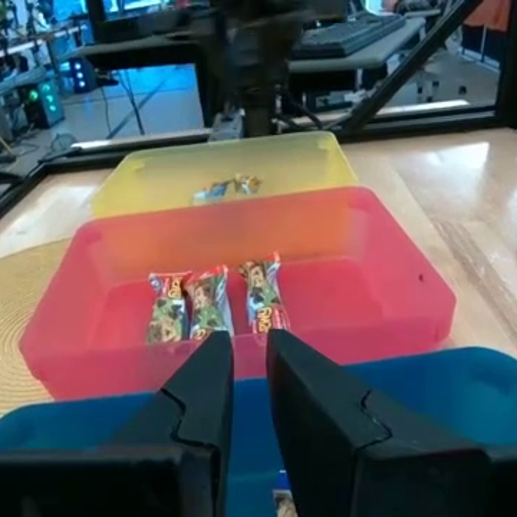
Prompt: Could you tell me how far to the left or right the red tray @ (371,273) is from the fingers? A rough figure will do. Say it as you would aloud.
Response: right by five inches

